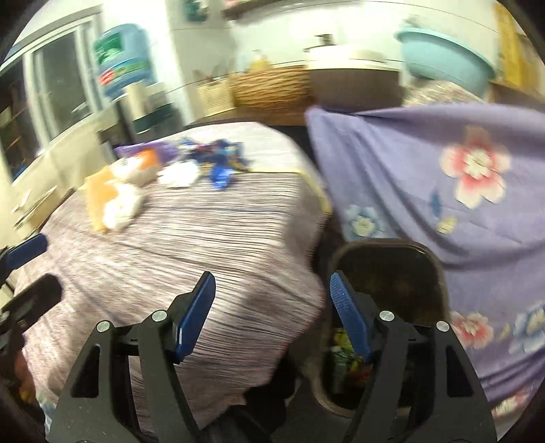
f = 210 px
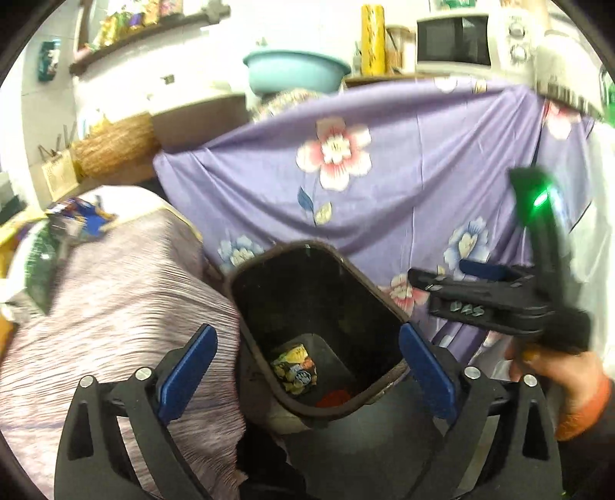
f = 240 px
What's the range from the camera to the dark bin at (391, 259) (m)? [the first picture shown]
0.358
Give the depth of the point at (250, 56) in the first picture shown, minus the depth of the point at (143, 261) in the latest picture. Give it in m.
0.685
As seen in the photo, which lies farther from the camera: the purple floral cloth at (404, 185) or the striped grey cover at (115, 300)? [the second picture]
purple floral cloth
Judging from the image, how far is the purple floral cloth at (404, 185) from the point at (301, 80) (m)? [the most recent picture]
0.423
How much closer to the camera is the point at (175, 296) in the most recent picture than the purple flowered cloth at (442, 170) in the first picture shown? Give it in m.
0.158
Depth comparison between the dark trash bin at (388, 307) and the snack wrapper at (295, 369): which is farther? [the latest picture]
snack wrapper
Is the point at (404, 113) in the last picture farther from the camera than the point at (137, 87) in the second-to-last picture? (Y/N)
N
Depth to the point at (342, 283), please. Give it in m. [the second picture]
0.425
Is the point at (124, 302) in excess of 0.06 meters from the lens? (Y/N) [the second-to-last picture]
Y
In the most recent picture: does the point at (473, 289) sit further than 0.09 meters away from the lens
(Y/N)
Y
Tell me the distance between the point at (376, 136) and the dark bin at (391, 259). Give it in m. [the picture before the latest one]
0.276
